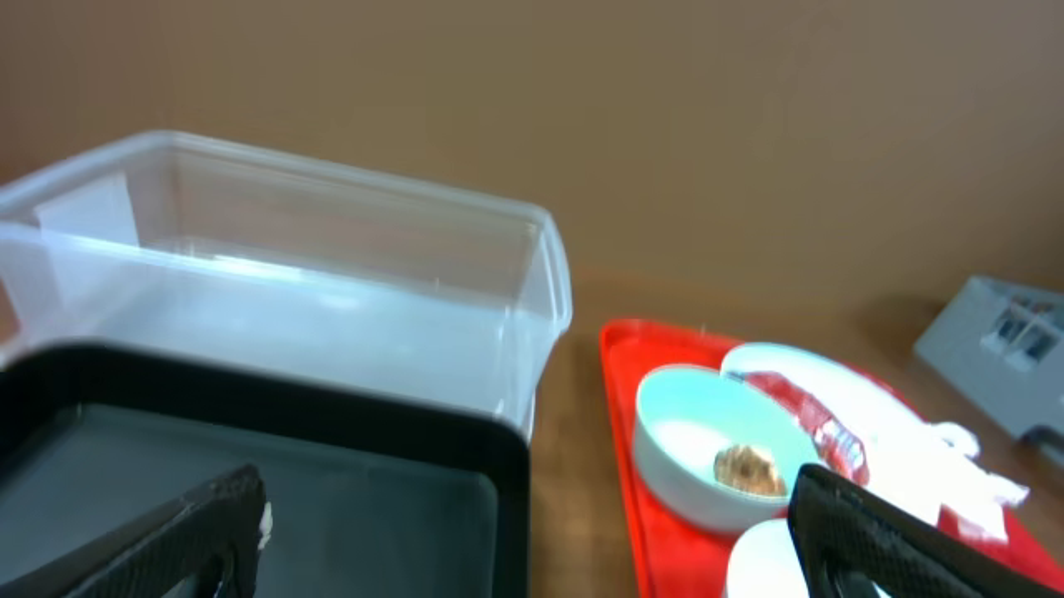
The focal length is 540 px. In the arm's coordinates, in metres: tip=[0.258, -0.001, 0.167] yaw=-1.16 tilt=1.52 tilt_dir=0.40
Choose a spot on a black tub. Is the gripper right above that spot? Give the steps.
Black tub: pixel (383, 507)
Where the gripper would land: below the image
Offset right in the image ≈ -0.040 m
Offset up in the image ≈ 0.132 m
Image right, in the arm's axes = (cos(yaw), sin(yaw)) = (cos(-1.16), sin(-1.16)) = (0.399, -0.917)
Image up, in the arm's axes = (-sin(yaw), cos(yaw)) = (0.917, 0.399)
Move = offset right * image right + offset up * image up = -0.040 * (0.399, -0.917) + 0.132 * (0.917, 0.399) = (0.105, 0.089) m
New position = tip + move = (0.258, -0.001) + (0.105, 0.089) = (0.363, 0.088) m
Distance to move = sqrt(0.105^2 + 0.089^2) = 0.138 m
Lined up (within 0.02 m)? 0.138 >= 0.02, so no
